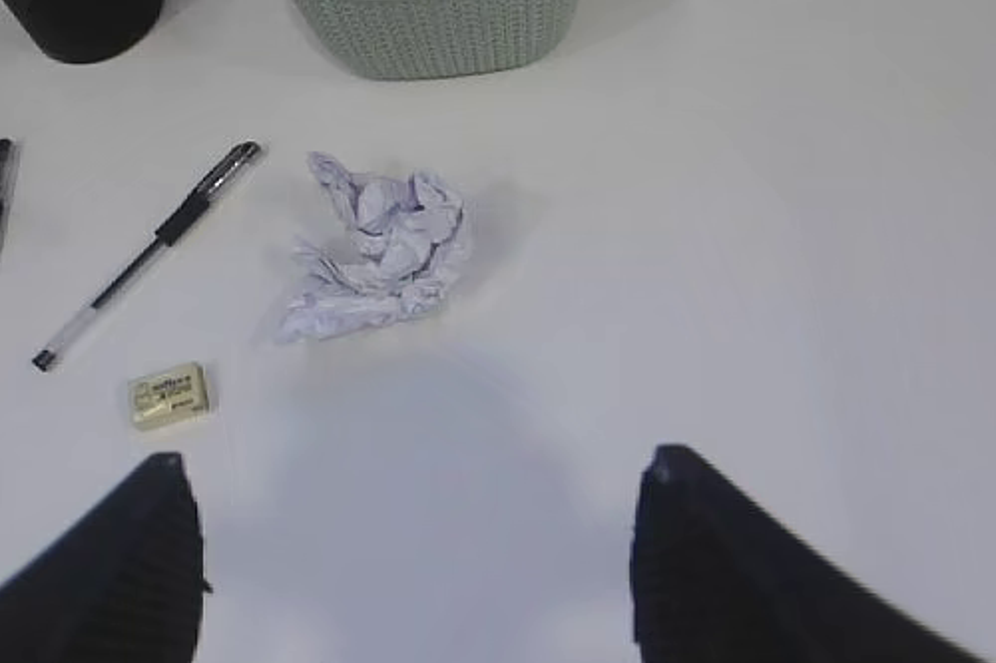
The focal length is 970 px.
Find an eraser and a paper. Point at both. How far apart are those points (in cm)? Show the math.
Eraser: at (168, 395), depth ≈ 43.5 cm
Paper: at (387, 251), depth ≈ 43.2 cm
Offset across the image ≈ 11.6 cm
Depth offset = 43.5 - 43.2 = 0.3 cm
Straight-line distance = √(offset across the image² + depth offset²) = √(11.6² + 0.3²) = 11.6 cm
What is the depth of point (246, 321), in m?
0.458
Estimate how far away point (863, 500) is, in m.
0.375
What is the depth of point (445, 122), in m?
0.491
